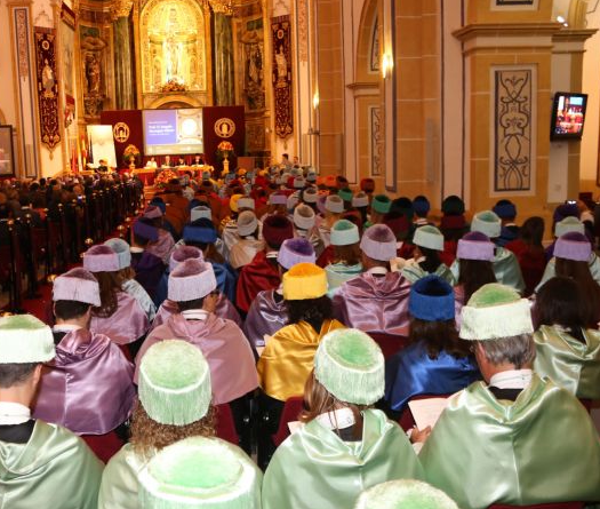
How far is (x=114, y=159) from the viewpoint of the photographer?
3309cm

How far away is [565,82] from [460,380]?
9.52m

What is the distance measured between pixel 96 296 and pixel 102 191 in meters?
16.2

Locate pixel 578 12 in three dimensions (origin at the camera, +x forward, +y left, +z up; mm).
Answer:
(12412, -4601, 3998)

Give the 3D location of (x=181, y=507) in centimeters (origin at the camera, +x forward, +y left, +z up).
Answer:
(153, 24, -51)

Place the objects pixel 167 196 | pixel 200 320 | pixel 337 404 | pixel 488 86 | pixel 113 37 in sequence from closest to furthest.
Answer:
1. pixel 337 404
2. pixel 200 320
3. pixel 488 86
4. pixel 167 196
5. pixel 113 37

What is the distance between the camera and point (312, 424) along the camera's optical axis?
8.91ft

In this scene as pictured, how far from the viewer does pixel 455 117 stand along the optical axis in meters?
11.5

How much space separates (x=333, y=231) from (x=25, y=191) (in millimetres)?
12073

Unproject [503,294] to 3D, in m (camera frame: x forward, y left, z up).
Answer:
(3.09, -0.83, -0.16)

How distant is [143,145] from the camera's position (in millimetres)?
34342

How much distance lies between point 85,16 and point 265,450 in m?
33.2

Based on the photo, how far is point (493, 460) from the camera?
2712 mm

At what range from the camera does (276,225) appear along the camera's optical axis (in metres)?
7.73

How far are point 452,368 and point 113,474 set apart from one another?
2.01 m

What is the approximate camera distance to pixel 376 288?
568 centimetres

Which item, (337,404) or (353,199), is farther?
(353,199)

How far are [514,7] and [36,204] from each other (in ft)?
33.3

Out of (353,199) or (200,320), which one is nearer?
(200,320)

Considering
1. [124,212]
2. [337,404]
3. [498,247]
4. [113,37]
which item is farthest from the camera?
[113,37]

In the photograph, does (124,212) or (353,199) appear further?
(124,212)

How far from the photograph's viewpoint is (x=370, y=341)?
2.88 m

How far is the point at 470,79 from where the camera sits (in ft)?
36.1
